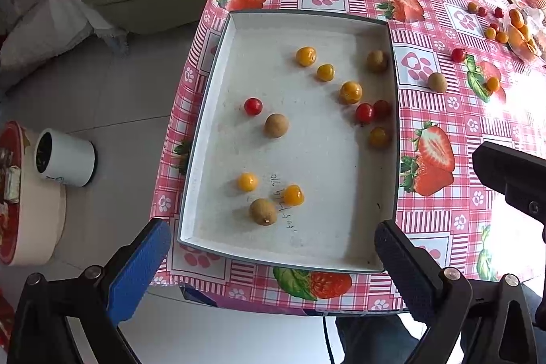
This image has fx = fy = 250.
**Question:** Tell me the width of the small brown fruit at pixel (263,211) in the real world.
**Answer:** 2.7 cm

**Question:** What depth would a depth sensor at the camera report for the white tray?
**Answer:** 24.8 cm

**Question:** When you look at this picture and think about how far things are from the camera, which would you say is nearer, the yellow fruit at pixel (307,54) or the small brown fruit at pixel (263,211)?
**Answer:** The small brown fruit

